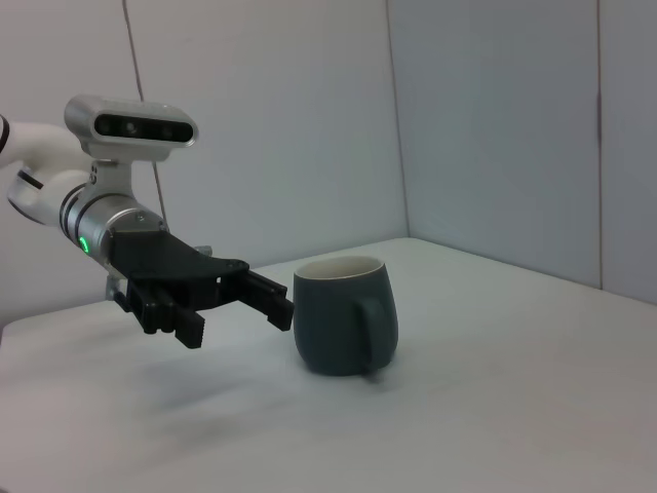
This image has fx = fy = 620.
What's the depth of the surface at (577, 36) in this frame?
24.7 in

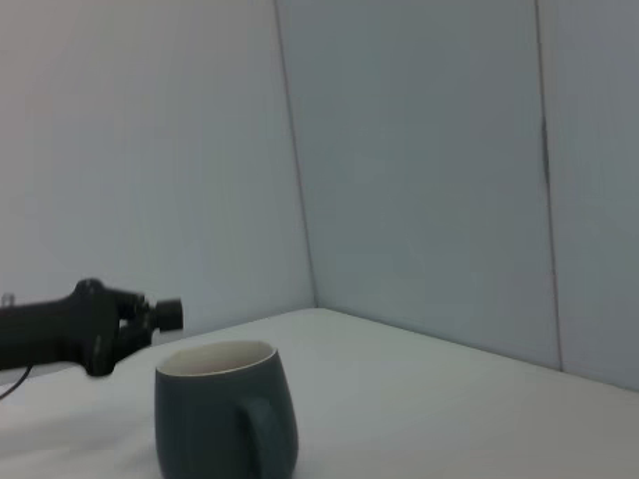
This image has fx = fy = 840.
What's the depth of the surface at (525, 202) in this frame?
27.4 in

